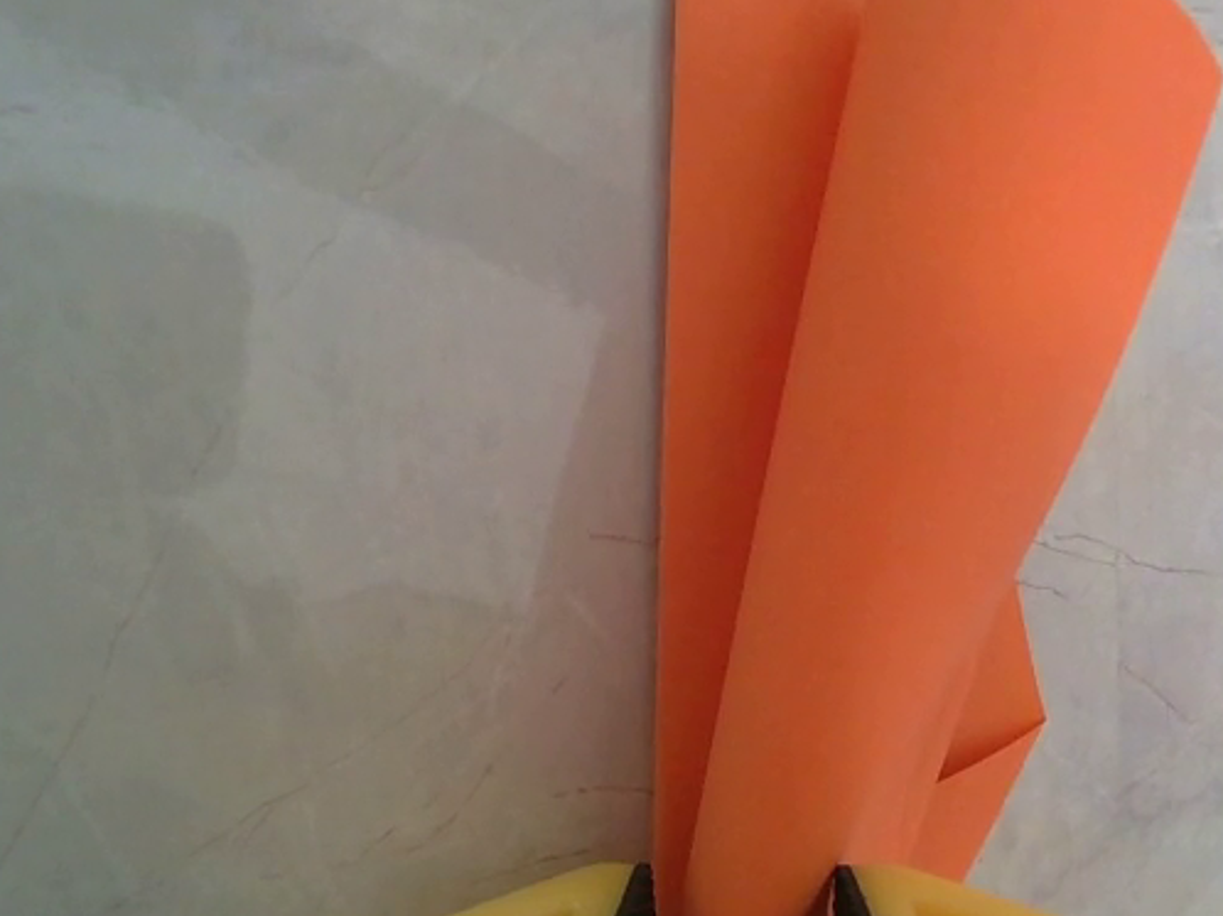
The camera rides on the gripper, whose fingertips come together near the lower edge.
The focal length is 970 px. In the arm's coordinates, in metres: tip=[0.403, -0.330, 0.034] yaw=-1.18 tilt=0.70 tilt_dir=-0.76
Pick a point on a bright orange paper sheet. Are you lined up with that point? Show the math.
Bright orange paper sheet: at (936, 151)
Where the gripper would land if it went straight down: (743, 913)
Error right in the picture ≈ 0.017 m
Error up in the picture ≈ 0.071 m
Picture right, in the arm's axes = (cos(yaw), sin(yaw)) = (cos(-1.18), sin(-1.18)) = (0.381, -0.925)
Picture up, in the arm's axes = (-sin(yaw), cos(yaw)) = (0.925, 0.381)
Move = error right * picture right + error up * picture up = 0.017 * (0.381, -0.925) + 0.071 * (0.925, 0.381) = (0.072, 0.011) m
New position = tip + move = (0.403, -0.330) + (0.072, 0.011) = (0.475, -0.319) m
Length of the move = sqrt(0.072^2 + 0.011^2) = 0.073 m
Lined up (within 0.02 m)? 0.073 >= 0.02, so no
